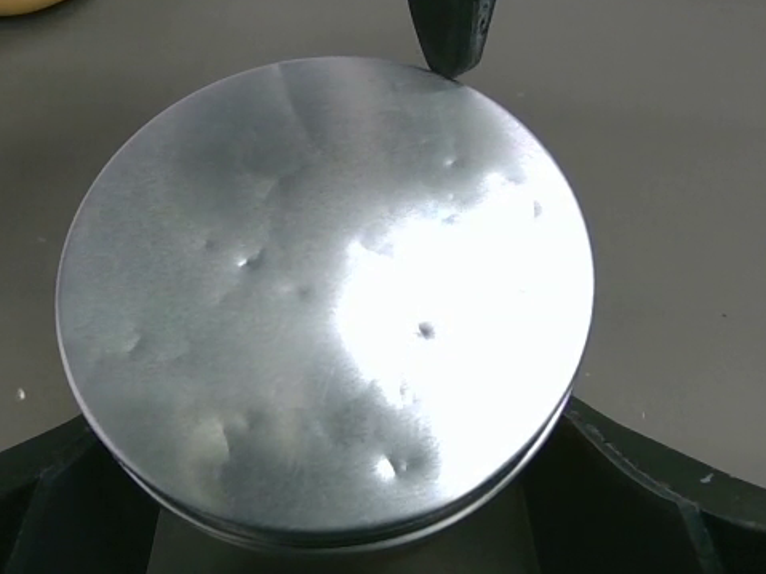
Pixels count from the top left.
Prompt: In this picture, how far from the camera is the silver disc lid seen at (323, 293)? Tell me briefly.
Response: About 0.091 m.

Prompt: Hey, how wide's the silver disc lid seen at (323, 293)? Tell me briefly.
Response: Probably around 0.079 m.

